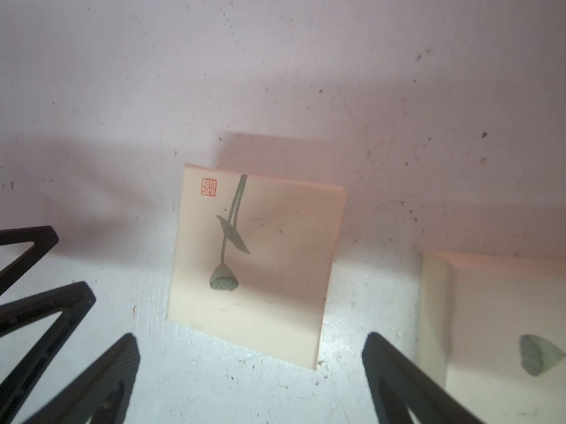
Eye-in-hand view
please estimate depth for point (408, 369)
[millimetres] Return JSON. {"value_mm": 82}
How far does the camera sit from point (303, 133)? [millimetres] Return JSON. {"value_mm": 155}
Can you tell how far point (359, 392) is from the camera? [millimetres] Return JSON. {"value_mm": 164}
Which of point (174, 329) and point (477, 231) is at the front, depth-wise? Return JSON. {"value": "point (477, 231)"}
